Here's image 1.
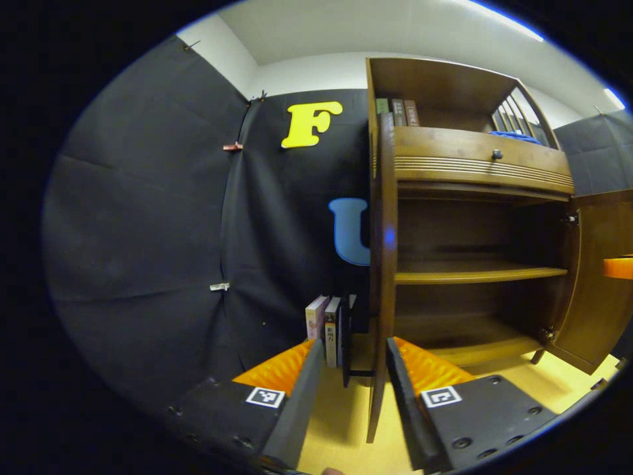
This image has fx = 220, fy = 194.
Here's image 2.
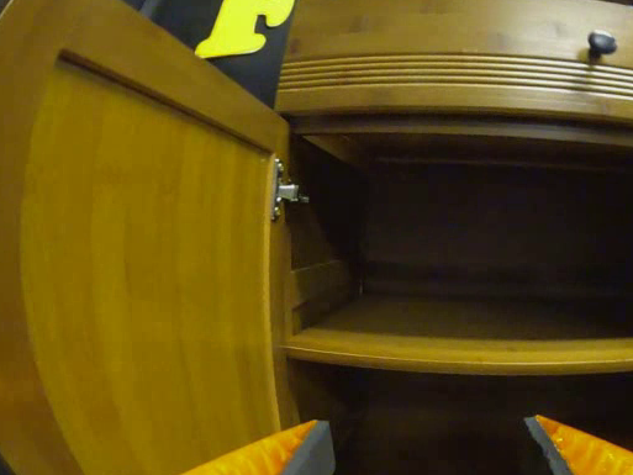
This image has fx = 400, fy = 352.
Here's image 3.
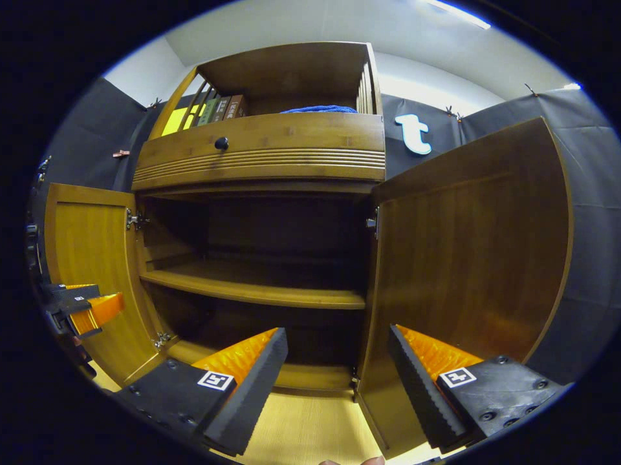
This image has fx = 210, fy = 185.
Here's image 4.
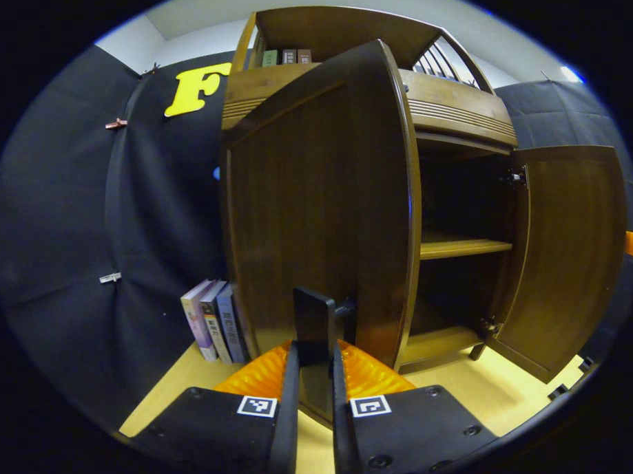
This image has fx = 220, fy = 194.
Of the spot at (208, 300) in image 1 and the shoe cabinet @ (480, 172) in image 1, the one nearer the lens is the shoe cabinet @ (480, 172) in image 1.
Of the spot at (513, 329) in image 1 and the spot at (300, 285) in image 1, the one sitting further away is the spot at (300, 285) in image 1.
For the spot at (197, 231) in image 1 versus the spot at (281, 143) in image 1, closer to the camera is the spot at (197, 231) in image 1.
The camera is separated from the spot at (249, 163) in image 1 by 94.4cm.
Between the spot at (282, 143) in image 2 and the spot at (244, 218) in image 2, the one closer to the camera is the spot at (244, 218) in image 2.
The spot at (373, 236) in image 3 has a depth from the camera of 31.8cm.
